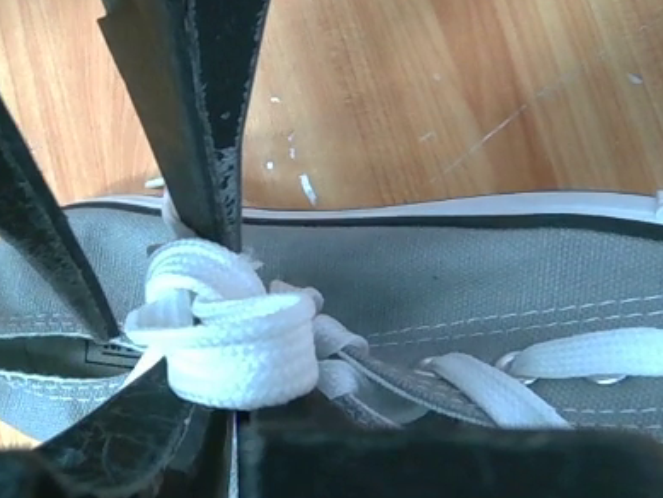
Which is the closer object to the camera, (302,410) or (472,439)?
(472,439)

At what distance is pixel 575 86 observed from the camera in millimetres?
173

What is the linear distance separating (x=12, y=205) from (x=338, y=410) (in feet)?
0.174

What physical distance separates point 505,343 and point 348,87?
0.081 metres

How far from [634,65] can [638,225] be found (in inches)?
1.73

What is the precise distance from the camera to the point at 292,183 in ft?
0.664

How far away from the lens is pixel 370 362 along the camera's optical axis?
0.144m

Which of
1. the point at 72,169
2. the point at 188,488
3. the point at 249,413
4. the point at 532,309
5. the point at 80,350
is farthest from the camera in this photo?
the point at 72,169

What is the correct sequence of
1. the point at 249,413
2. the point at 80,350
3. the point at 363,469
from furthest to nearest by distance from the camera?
the point at 80,350 → the point at 249,413 → the point at 363,469

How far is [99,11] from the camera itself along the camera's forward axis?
22.4 cm

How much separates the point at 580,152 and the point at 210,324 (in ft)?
0.350

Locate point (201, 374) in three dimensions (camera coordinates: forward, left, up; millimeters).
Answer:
(98, 18, -17)

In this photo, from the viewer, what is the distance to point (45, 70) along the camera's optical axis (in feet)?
0.770

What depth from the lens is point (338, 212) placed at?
0.185 metres

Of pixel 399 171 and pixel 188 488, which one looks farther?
pixel 399 171

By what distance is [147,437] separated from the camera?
0.082 m

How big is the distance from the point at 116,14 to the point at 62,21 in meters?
0.132

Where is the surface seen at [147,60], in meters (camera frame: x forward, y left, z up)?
(0.111, 0.029, 0.029)

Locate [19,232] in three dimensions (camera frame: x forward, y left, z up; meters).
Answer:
(0.104, 0.046, 0.002)

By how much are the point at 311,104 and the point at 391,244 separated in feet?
0.181

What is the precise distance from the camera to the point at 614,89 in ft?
0.558

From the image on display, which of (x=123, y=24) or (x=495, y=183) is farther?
(x=495, y=183)

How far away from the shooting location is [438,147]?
186 millimetres
